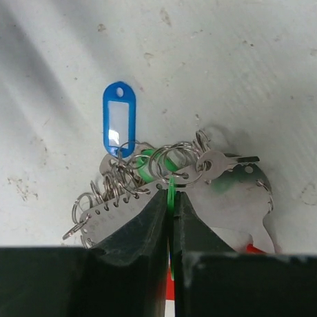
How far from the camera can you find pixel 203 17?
15.3cm

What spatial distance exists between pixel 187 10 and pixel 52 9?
9.8 cm

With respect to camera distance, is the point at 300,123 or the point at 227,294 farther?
the point at 300,123

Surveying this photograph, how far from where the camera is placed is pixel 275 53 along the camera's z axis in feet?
0.46

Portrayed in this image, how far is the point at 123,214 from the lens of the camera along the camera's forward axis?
211 millimetres

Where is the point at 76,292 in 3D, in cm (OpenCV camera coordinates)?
(-1.0, 1.6, 3.5)

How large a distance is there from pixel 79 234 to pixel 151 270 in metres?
0.19

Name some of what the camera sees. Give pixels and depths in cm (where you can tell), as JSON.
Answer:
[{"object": "thin green tag", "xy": [171, 188]}, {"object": "small silver key", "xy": [226, 162], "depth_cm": 15.6}, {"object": "keyring", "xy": [241, 202]}, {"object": "blue tag", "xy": [120, 126], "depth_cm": 19.8}]

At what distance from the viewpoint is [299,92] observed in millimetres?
139

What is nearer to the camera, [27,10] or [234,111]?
[234,111]

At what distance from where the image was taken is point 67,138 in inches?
8.88

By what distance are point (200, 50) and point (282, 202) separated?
0.09 meters

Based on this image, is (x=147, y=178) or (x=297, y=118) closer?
(x=297, y=118)

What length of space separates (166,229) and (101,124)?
0.373ft

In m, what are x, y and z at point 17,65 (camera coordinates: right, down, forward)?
(-0.104, -0.069, 0.231)

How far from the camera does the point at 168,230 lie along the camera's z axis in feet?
0.38

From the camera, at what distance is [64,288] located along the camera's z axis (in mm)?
33

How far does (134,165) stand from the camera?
0.20 meters
